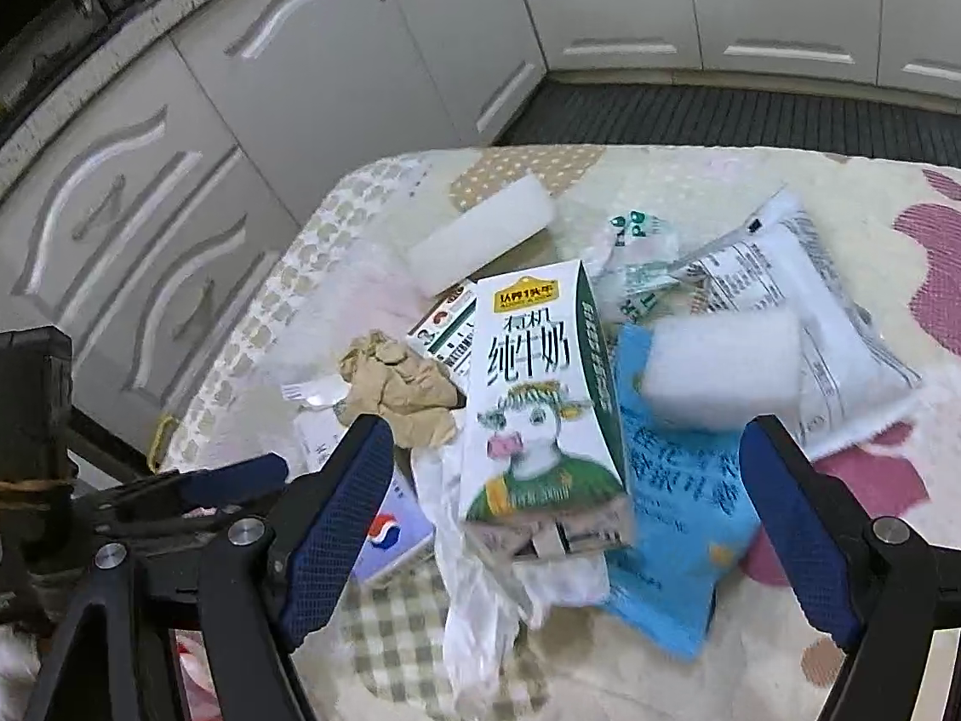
| grip width for the milk carton at pixel (542, 474) | 5 centimetres |
| estimated 3D distance, the white sponge at pixel (722, 370) to the milk carton at pixel (542, 474) | 8 centimetres |
